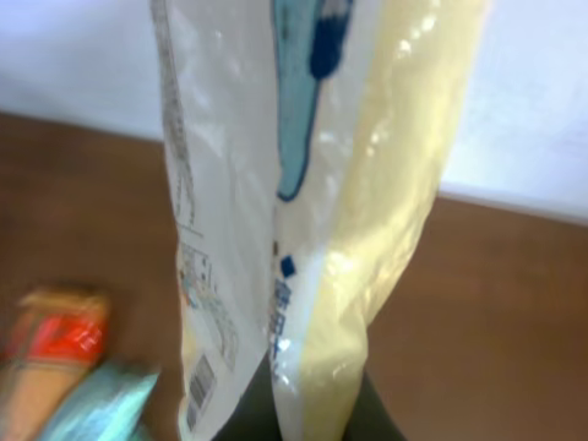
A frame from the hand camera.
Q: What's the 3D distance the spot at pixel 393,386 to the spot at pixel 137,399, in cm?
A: 26.2 cm.
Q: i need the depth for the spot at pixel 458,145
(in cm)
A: 46.9 cm.
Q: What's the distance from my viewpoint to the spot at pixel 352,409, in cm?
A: 6.3 cm.
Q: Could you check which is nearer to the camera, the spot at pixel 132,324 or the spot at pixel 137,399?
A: The spot at pixel 137,399.
